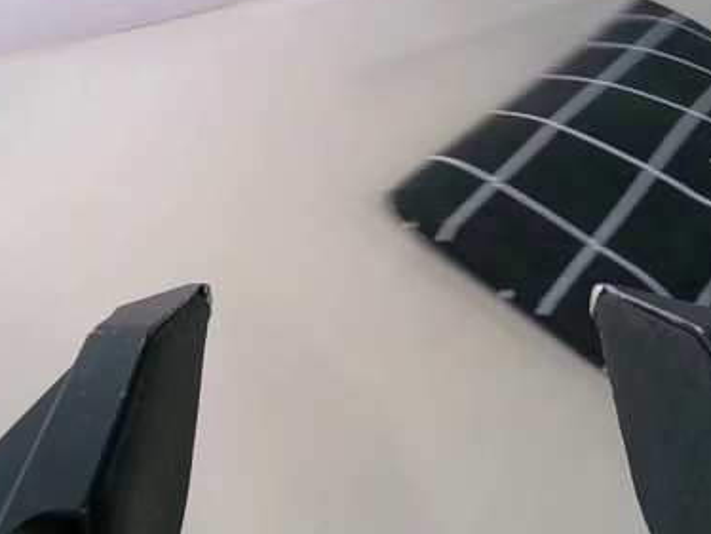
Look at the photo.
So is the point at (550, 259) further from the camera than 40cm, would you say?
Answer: nope
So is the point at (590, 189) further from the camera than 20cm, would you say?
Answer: yep
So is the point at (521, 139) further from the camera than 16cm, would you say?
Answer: yep
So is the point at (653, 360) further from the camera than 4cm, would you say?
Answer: yep
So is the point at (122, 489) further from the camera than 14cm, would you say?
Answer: nope
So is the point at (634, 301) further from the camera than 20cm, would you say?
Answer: nope
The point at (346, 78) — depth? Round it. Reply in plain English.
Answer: The distance between the lens and the point at (346, 78) is 26cm.
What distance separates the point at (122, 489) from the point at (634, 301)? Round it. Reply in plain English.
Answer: Straight-line distance, the point at (122, 489) to the point at (634, 301): 6cm.
